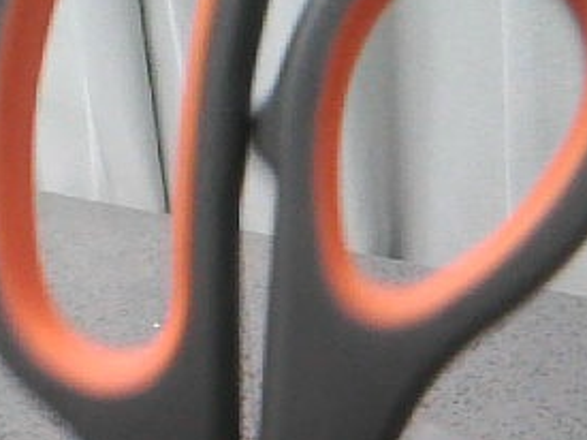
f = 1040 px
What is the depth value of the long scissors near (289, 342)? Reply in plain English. The long scissors near (289, 342) appear at a camera distance of 10.0 centimeters.
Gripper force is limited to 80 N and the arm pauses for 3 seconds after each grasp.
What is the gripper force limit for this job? The gripper force limit is 80 N.
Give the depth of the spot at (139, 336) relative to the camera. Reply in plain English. The spot at (139, 336) sits 50.8 centimeters from the camera.
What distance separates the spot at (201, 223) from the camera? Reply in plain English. Judging by eye, the spot at (201, 223) is 9.8 centimeters from the camera.
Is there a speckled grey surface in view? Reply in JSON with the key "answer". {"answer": "yes"}
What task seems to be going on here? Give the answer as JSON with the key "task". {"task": "handling a pair of scissors"}
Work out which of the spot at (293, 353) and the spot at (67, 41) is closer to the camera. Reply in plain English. When the spot at (293, 353) and the spot at (67, 41) are compared by distance to the camera, the closer is the spot at (293, 353).
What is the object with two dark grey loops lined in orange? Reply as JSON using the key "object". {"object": "scissors"}
